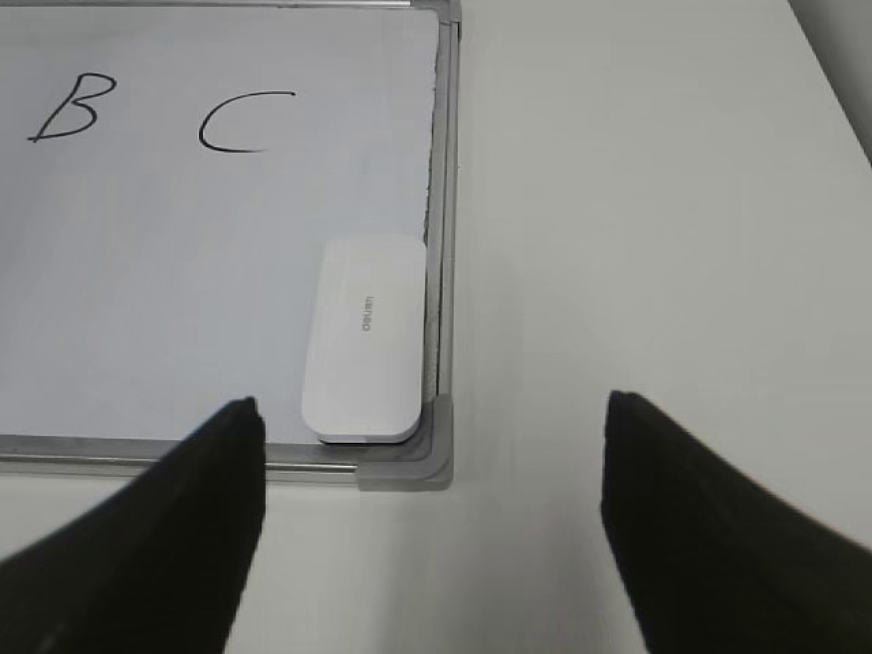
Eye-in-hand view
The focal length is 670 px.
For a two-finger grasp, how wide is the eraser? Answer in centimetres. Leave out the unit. 6.1
